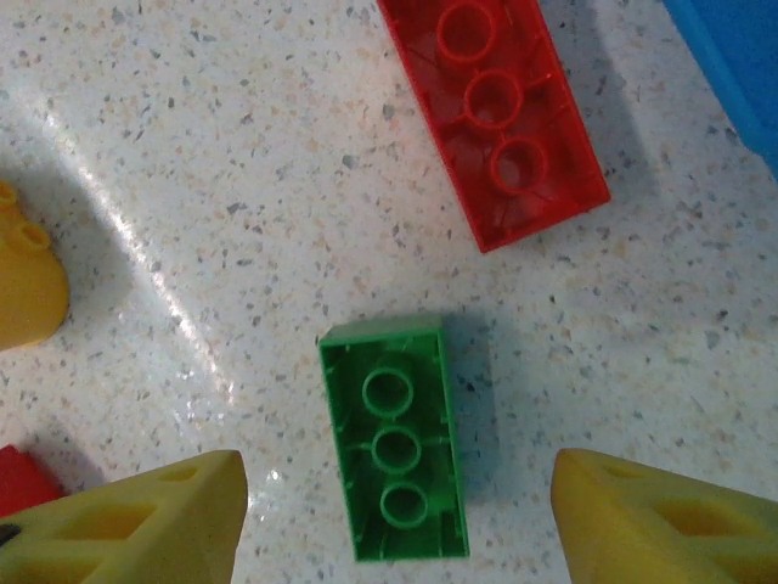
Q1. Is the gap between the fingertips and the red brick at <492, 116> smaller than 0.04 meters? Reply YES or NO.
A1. NO.

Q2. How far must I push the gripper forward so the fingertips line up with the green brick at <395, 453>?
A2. 3.0 centimeters.

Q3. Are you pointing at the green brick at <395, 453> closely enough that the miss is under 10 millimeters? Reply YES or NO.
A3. NO.

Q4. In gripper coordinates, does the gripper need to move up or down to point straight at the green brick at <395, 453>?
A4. Down.

